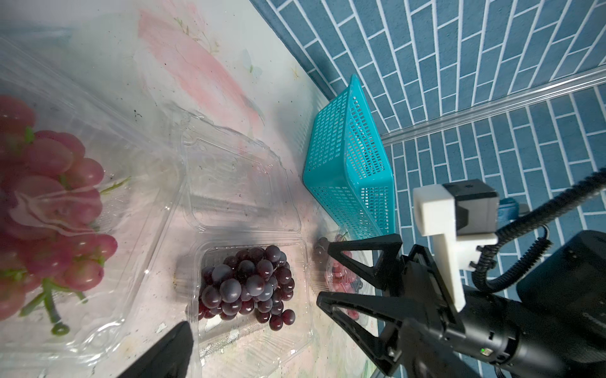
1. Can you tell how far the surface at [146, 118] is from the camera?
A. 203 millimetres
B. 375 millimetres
A.
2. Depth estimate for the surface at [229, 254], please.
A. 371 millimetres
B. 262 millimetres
B.
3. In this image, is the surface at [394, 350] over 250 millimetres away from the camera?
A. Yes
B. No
B.
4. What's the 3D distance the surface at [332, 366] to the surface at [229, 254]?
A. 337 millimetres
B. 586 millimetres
A.
